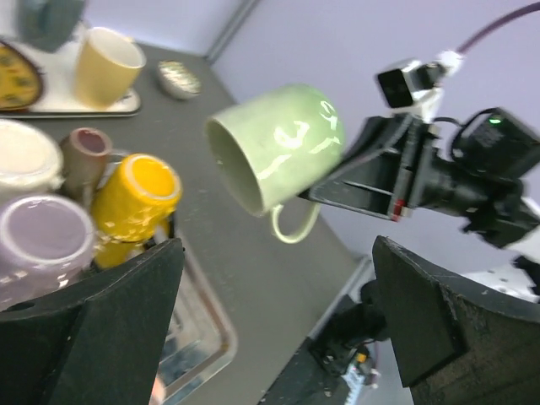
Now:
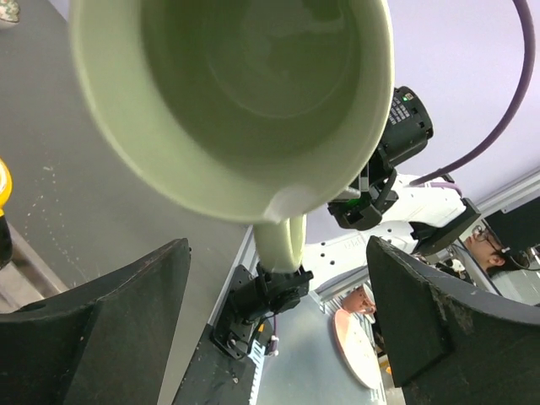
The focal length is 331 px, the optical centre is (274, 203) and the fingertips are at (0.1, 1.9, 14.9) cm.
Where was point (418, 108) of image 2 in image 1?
[512, 126]
